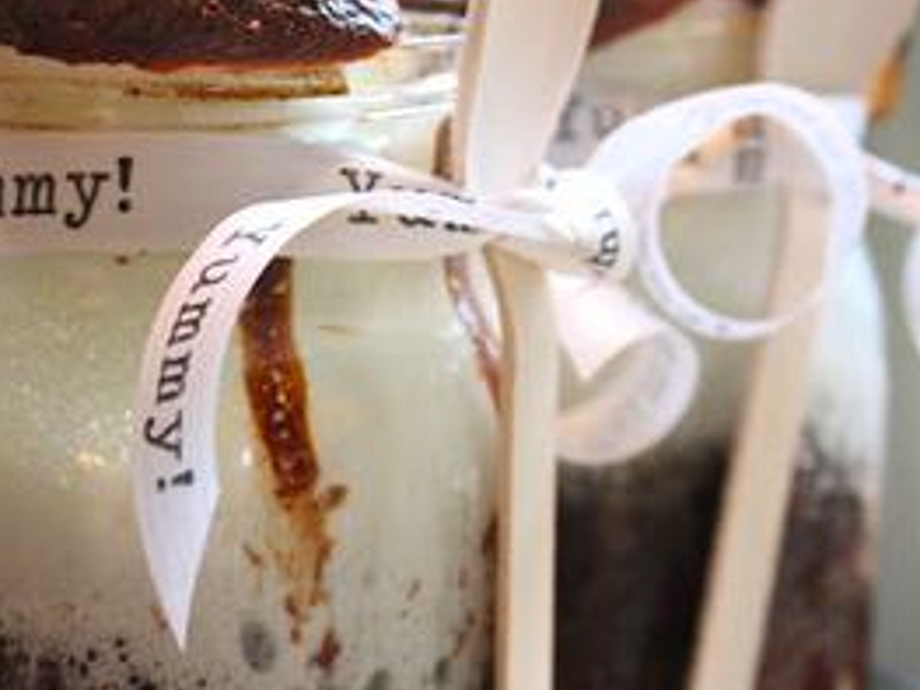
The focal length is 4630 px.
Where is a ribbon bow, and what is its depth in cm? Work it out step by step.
Position in the image: (463, 225)
Edge pixels: (141, 408), (848, 134)
Apparent size = √((848 − 141)² + (408 − 134)²) = 758 px
True size ≈ 8.3 cm
Distance = focal length × true size ÷ apparent size = 4630 × 8.3 ÷ 758 = 50.7 cm
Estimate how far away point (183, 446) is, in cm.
47.6
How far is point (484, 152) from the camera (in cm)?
52.4
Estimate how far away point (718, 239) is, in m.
0.60
